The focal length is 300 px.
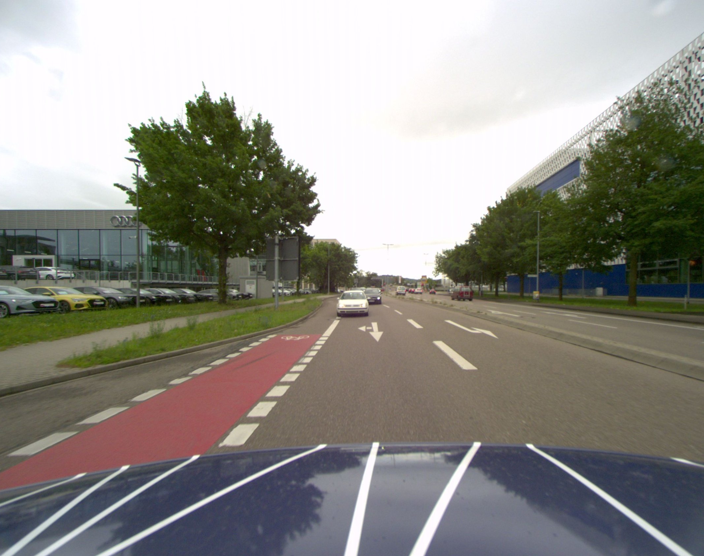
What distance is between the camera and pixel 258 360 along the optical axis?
292 inches

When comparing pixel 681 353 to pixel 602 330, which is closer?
pixel 681 353

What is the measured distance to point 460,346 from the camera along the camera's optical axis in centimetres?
792

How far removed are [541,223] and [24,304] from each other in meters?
46.7

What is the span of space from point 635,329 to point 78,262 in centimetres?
10736

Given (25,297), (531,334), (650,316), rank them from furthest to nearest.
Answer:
(650,316), (25,297), (531,334)

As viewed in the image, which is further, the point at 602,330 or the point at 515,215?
the point at 515,215

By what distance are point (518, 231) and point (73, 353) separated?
142 ft

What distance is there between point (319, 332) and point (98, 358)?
6252 mm

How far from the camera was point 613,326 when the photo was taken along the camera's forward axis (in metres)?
11.9

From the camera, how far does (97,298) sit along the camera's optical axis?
16899 millimetres

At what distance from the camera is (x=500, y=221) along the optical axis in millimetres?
40929

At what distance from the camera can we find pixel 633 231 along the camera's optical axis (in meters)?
20.8

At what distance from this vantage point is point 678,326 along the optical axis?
12.1m

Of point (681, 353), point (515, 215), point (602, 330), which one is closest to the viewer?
point (681, 353)

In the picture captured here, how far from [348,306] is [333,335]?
5.33 meters

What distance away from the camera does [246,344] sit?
9.58 m

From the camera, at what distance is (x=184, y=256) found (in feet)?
253

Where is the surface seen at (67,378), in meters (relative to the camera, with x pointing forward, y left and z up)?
(6.15, 5.42, -1.95)

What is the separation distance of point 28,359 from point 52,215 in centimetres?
4779

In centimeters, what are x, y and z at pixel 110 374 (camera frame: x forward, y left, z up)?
(645, 488, -199)

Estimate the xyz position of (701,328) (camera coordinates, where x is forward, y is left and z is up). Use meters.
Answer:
(11.74, -15.27, -2.17)

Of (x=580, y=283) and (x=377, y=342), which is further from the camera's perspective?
(x=580, y=283)
